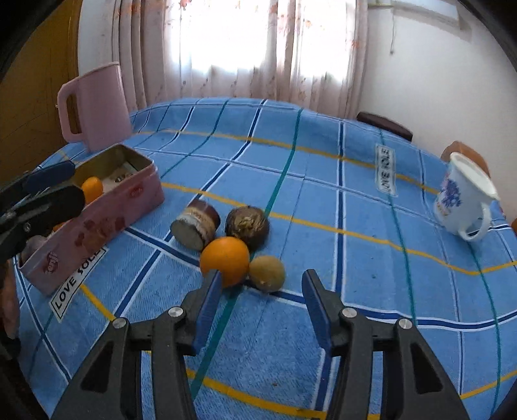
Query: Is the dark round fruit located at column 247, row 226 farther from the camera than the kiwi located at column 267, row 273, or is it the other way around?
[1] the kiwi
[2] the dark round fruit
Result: [2] the dark round fruit
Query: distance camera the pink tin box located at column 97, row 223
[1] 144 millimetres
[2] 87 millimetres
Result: [1] 144 millimetres
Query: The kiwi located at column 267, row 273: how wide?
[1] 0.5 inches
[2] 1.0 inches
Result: [2] 1.0 inches
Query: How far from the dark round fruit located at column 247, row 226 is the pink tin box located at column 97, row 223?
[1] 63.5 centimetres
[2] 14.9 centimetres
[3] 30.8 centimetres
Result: [2] 14.9 centimetres
